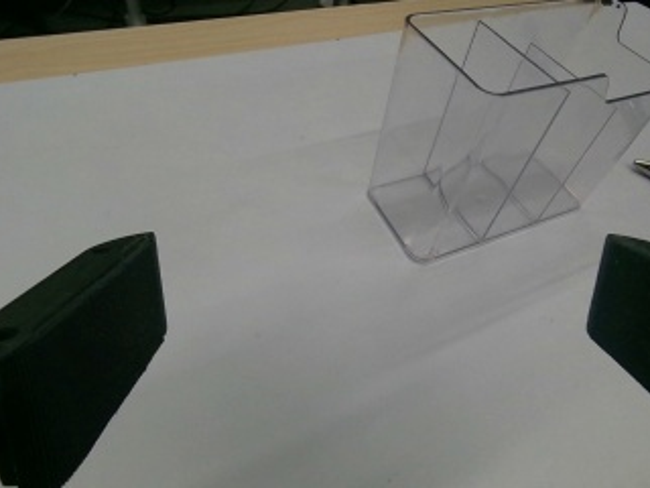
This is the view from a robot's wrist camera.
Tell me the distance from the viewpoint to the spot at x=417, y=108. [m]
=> about 0.190m
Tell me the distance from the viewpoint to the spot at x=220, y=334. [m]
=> about 0.196m
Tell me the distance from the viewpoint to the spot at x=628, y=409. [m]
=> about 0.188m
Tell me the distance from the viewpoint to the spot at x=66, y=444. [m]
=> about 0.069m
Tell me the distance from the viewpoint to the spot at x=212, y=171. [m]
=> about 0.259m
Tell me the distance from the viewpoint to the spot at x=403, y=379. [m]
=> about 0.189m
